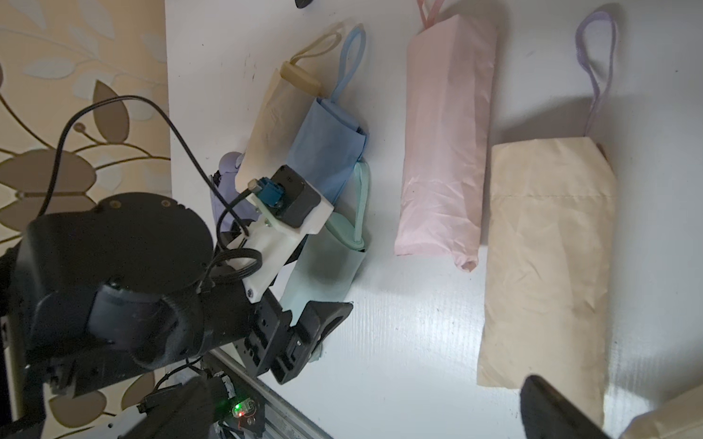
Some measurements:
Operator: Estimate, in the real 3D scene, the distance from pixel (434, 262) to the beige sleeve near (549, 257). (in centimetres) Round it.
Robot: 10 cm.
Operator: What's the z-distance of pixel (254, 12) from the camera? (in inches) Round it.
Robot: 17 in.
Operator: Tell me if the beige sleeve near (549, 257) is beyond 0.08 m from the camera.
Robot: Yes.
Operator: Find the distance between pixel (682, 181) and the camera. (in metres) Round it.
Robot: 0.18 m.
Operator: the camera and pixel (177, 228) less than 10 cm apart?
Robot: No.
